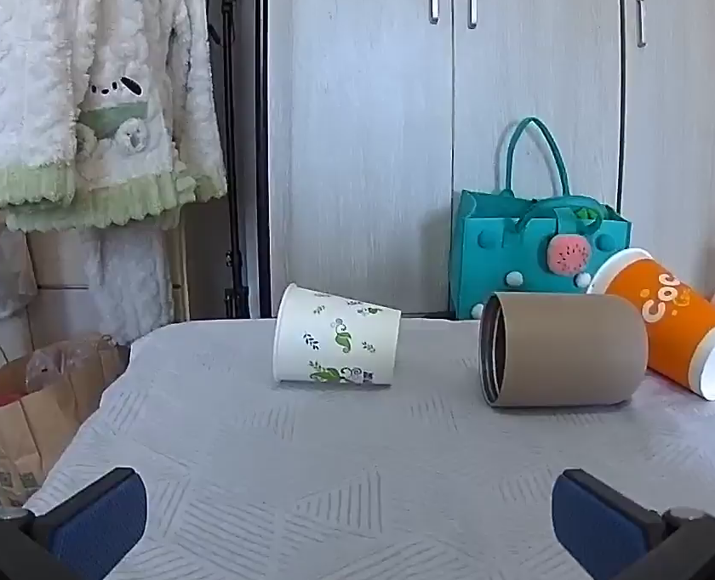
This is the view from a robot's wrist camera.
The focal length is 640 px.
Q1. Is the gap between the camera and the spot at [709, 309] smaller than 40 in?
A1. yep

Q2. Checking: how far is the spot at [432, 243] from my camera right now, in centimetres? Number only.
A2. 117.6

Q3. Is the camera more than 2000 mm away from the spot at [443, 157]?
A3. nope

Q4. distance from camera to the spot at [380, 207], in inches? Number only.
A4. 45.4

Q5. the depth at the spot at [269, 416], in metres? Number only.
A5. 0.389

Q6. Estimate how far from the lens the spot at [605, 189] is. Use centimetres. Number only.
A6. 118.2

